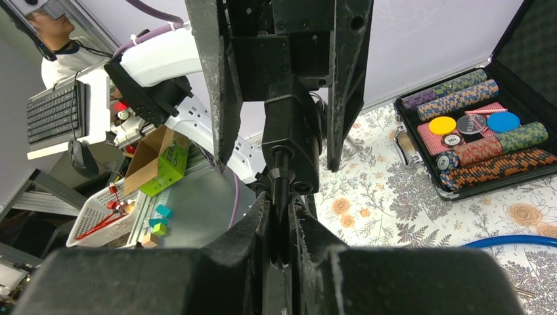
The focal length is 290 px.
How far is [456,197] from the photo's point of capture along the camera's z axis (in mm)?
483

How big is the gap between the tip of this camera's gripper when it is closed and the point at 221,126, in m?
0.053

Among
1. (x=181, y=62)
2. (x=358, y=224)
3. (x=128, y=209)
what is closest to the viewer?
(x=181, y=62)

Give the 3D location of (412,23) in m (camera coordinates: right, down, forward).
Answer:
(0.320, -0.336, 0.687)

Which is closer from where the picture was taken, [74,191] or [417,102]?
[417,102]

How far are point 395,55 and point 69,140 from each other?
0.876m

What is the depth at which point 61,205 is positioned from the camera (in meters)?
2.162

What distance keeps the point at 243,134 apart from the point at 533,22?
2.397 feet

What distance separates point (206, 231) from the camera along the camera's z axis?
74.5 cm

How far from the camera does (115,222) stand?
1.049m

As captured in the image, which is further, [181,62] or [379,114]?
[379,114]

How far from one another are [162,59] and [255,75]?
0.789ft

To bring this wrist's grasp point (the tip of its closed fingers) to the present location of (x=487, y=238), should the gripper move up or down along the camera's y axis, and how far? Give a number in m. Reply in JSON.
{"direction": "down", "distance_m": 0.102}

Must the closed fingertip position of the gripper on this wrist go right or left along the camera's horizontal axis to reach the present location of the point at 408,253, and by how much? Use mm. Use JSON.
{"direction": "right", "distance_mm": 16}

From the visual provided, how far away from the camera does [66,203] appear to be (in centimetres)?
217.8

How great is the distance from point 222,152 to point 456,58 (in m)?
0.822

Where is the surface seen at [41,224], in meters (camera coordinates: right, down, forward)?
(-2.000, 0.528, 2.339)

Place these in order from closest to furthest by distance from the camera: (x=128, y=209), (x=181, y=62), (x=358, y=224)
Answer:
(x=181, y=62)
(x=358, y=224)
(x=128, y=209)

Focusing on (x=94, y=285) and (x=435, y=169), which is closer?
(x=94, y=285)

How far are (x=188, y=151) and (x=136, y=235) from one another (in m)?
0.330

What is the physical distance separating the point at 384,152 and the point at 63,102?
0.828 metres

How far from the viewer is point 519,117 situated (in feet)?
1.717

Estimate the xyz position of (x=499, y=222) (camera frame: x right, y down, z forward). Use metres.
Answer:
(0.351, 0.100, 0.451)

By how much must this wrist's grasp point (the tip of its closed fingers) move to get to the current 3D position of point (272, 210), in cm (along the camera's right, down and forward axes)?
(-0.3, 0.3, -2.9)

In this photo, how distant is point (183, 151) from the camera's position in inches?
39.31

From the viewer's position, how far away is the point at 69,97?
28.55 inches

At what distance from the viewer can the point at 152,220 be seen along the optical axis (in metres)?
0.834
